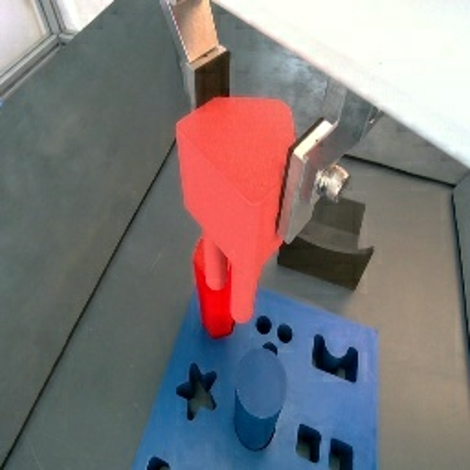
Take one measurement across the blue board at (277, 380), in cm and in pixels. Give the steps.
Physical size ≈ 23.7 cm
Opposite edges: (164, 380), (377, 380)
Apparent size = 377 - 164 = 213 px
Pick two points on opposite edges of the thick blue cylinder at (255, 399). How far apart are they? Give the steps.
Physical size ≈ 3.6 cm
Opposite edges: (235, 399), (283, 399)
Apparent size = 283 - 235 = 48 px
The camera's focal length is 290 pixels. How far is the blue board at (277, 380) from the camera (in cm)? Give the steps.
Distance = focal length · physical size / apparent size = 290 · 23.7 / 213 = 32.3 cm
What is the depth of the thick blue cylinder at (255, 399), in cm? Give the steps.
Distance = focal length · physical size / apparent size = 290 · 3.6 / 48 = 21.8 cm
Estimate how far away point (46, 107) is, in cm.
41.6
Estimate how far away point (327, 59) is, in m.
0.074
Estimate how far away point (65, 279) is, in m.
0.398
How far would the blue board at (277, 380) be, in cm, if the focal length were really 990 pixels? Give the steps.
Distance = focal length · physical size / apparent size = 990 · 23.7 / 213 = 110.2 cm
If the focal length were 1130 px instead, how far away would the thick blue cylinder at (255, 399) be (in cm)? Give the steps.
Distance = focal length · physical size / apparent size = 1130 · 3.6 / 48 = 84.8 cm
